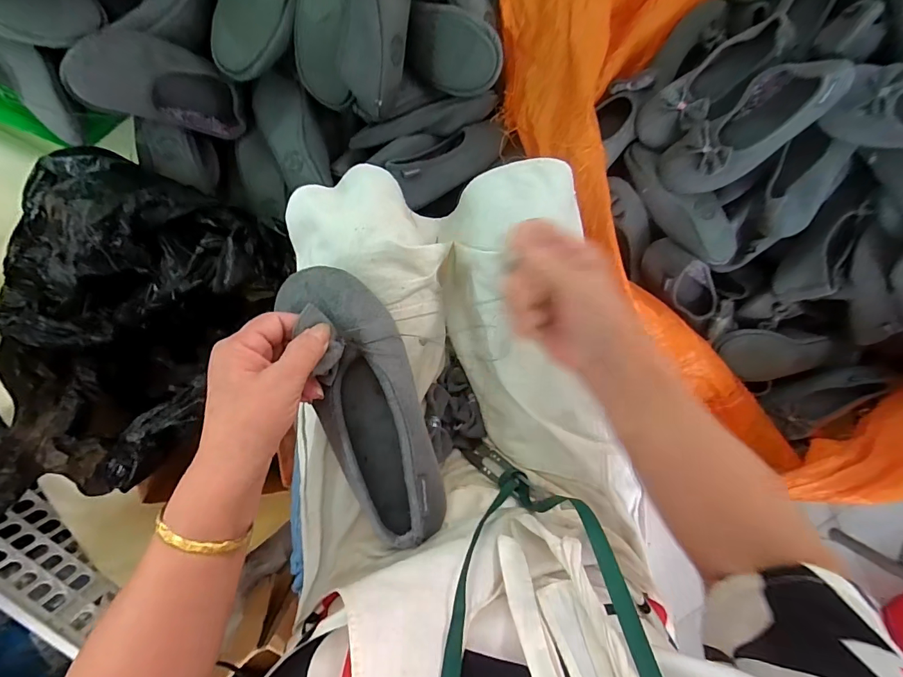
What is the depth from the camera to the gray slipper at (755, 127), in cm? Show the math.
Edge pixels: (669, 190), (838, 60)
True size across the view ≈ 31.6 cm
Apparent size = √((838 − 669)² + (190 − 60)²) = 213 px
Focal length ≈ 410 px
Distance from the camera = focal length × true size / apparent size = 410 × 31.6 / 213 = 60.8 cm
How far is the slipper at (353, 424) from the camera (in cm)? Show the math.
Edge pixels: (313, 266), (423, 542)
True size across the view ≈ 23.6 cm
Apparent size = √((423 − 313)² + (542 − 266)²) = 297 px
Distance from the camera = focal length × true size / apparent size = 410 × 23.6 / 297 = 32.6 cm
